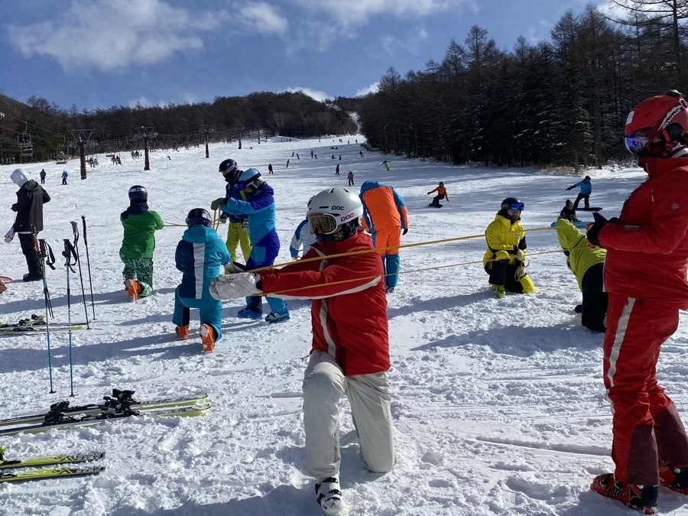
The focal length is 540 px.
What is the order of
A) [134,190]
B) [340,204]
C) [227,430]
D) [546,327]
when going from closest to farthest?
1. [340,204]
2. [227,430]
3. [546,327]
4. [134,190]

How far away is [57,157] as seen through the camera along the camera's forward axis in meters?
75.4

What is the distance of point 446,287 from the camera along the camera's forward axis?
27.7 ft

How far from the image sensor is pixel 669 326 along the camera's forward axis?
283cm

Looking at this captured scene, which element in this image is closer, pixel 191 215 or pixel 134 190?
pixel 191 215

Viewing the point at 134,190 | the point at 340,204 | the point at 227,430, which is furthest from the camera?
the point at 134,190

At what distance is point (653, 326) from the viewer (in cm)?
280

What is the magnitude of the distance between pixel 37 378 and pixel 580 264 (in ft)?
19.0

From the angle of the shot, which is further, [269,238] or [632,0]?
[632,0]

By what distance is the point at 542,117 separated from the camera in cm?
4380

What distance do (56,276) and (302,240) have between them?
6.36 m

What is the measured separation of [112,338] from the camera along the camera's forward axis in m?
6.69

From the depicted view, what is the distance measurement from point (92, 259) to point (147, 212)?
4.66 metres

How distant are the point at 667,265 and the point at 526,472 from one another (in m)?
1.47

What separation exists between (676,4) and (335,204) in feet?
106

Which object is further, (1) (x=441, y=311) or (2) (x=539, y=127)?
(2) (x=539, y=127)

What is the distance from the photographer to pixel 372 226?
329 inches

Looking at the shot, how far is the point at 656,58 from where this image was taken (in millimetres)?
31743

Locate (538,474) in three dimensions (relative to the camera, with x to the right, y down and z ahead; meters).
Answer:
(1.17, 1.30, 3.26)

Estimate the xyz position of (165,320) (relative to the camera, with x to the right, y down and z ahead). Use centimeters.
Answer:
(-245, 86, 741)

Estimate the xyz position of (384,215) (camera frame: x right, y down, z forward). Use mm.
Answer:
(608, -638, 8072)

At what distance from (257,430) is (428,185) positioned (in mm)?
28117

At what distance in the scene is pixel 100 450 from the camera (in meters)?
3.79
